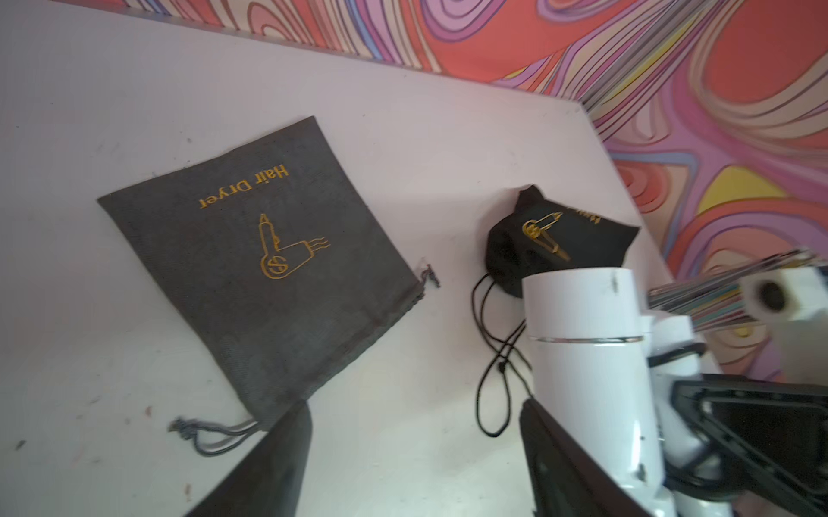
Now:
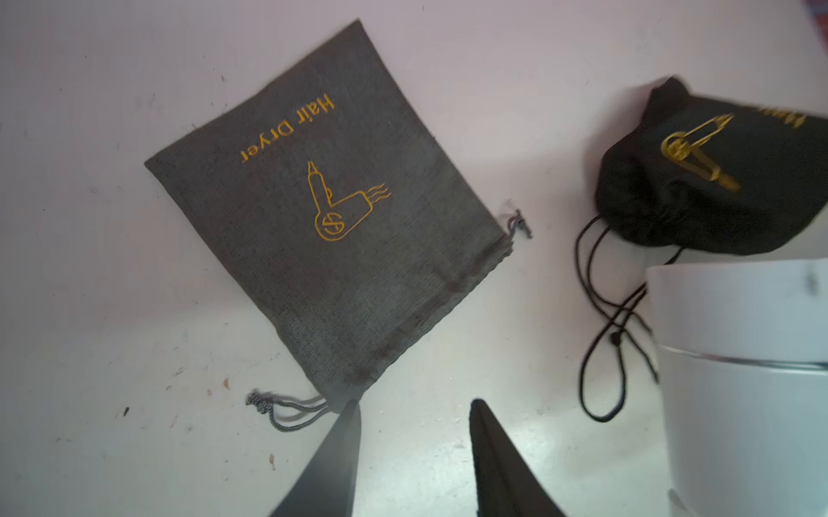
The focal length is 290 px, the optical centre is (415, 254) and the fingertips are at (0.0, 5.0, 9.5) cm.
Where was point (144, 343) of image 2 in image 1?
[60, 370]
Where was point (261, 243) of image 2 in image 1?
[210, 276]
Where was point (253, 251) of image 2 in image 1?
[201, 282]
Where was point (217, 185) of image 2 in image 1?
[172, 224]
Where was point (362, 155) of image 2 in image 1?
[307, 213]
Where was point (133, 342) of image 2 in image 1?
[47, 369]
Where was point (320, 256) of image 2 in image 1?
[263, 291]
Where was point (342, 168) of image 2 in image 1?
[289, 221]
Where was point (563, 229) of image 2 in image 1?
[463, 282]
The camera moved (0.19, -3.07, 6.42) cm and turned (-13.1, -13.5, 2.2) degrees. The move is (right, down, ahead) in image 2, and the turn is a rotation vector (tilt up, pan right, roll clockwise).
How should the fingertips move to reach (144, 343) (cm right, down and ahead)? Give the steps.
Match in image 1: (60, 370)
Lens distortion: small
With the camera's turn undone = (60, 370) rotated by (13.1, 13.5, -2.2) degrees = (210, 292)
Disparity in x = 210 − 144 = 66 px
Pixels from centre = 210 − 415 = -205 px
Depth = (focal length × move right − pixels from centre × move ahead) / disparity = (290 × 0.19 − (-205) × 6.42) / 66 = (55.1 − (-1316.1)) / 66 = 1371.2 / 66 = 20.8 cm
Right of the camera ≈ -19.5 cm
Down from the camera ≈ 6.1 cm
From the fingertips = (right, down, depth) − fingertips = (-19.5, 6.1, 20.8) − (0.0, 5.0, 9.5) = (-19.5, 1.1, 11.3) cm
Between the fingers? no
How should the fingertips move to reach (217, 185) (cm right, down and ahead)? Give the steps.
Match in image 1: (172, 224)
Lens distortion: small
With the camera's turn undone = (172, 224) rotated by (13.1, 13.5, -2.2) degrees = (261, 171)
Disparity in x = 261 − 217 = 44 px
Pixels from centre = 261 − 415 = -154 px
Depth = (focal length × move right − pixels from centre × move ahead) / disparity = (290 × 0.19 − (-154) × 6.42) / 44 = (55.1 − (-988.68)) / 44 = 1043.78 / 44 = 23.7 cm
Right of the camera ≈ -16.3 cm
Down from the camera ≈ -5.3 cm
From the fingertips = (right, down, depth) − fingertips = (-16.3, -5.3, 23.7) − (0.0, 5.0, 9.5) = (-16.3, -10.3, 14.2) cm
Between the fingers? no
